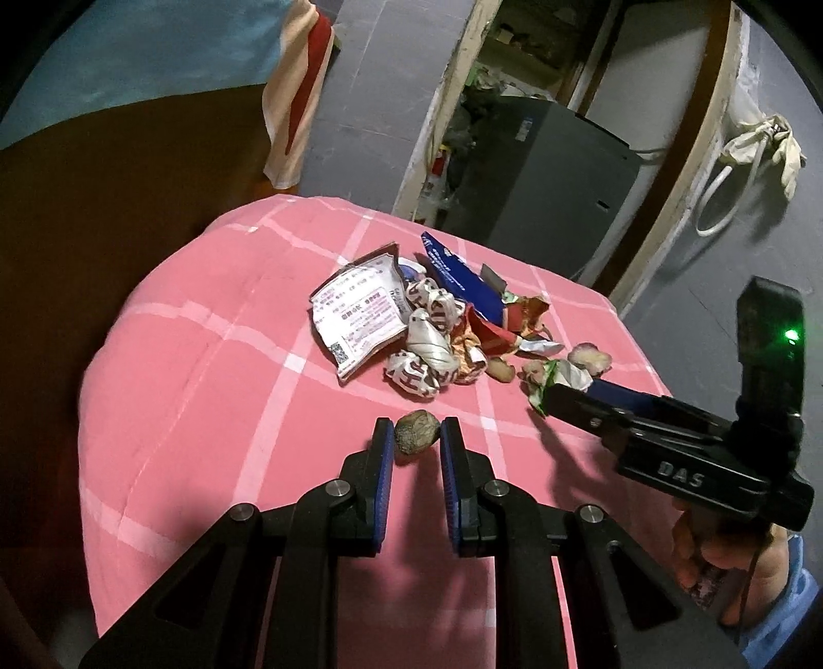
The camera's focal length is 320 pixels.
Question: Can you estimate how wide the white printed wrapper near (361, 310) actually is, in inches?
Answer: Around 2.0in

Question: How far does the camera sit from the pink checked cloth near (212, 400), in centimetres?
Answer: Around 11.2cm

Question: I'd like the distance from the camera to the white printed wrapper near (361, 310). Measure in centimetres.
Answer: Around 16.6cm

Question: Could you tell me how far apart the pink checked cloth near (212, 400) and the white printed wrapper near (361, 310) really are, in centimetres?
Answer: Around 8.9cm

